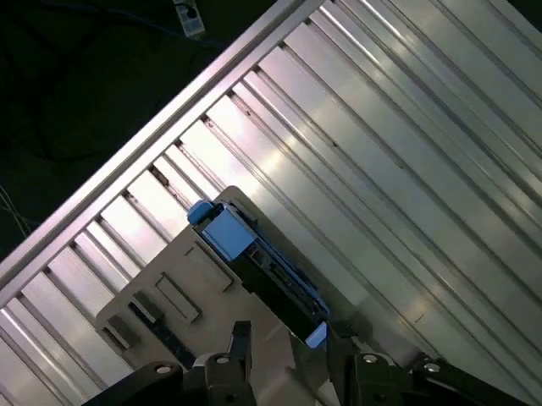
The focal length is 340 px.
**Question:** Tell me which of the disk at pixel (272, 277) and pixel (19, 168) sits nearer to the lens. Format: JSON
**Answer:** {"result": "disk at pixel (272, 277)"}

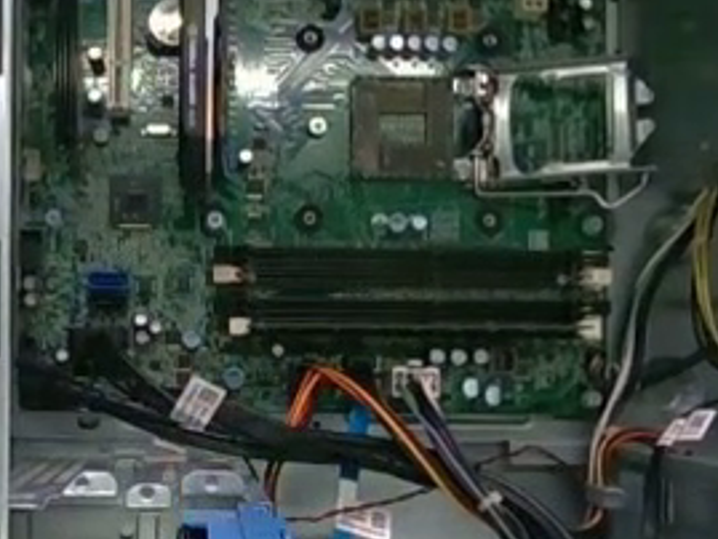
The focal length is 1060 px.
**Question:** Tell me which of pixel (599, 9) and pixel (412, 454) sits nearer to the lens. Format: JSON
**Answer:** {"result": "pixel (412, 454)"}

